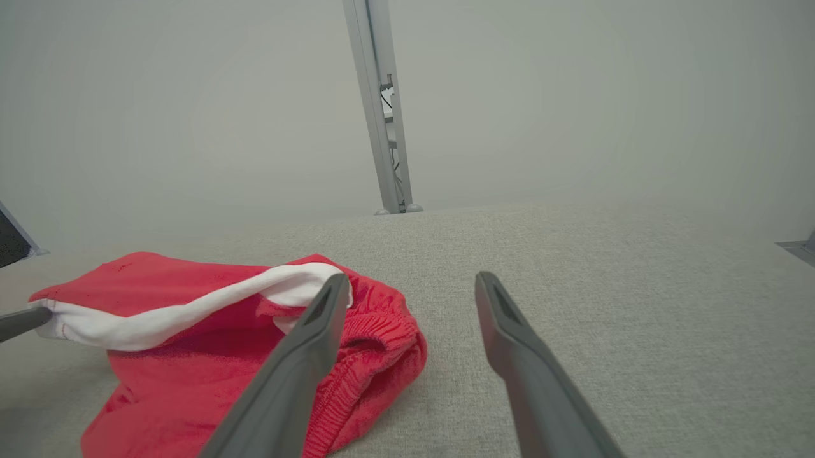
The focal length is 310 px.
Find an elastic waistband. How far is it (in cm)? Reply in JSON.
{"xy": [375, 343], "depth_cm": 15.0}
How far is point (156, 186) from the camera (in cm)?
70.1
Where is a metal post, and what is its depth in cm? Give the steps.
Location: (382, 128)
Opposite edges: (363, 108), (400, 102)
Apparent size = √((400 − 363)² + (108 − 102)²) = 37 px
True size ≈ 7.1 cm
Depth = focal length × true size / apparent size = 310 × 7.1 / 37 = 59.5 cm
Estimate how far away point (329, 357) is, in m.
0.09
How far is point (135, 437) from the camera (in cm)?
14.9
